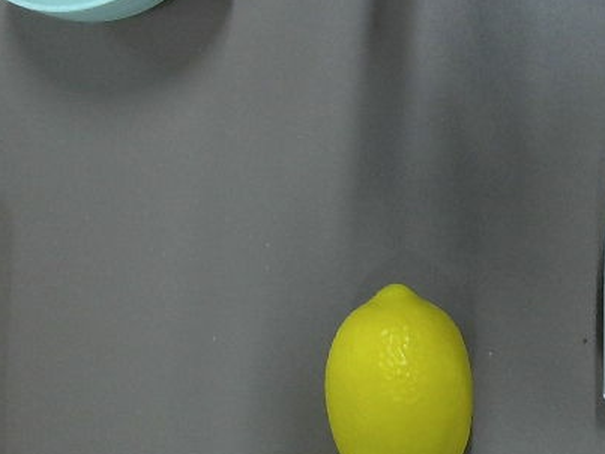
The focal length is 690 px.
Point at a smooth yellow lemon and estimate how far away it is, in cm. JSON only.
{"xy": [397, 369], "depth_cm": 28.1}
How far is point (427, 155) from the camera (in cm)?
35.7
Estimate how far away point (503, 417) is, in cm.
33.3
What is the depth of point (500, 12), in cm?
36.4
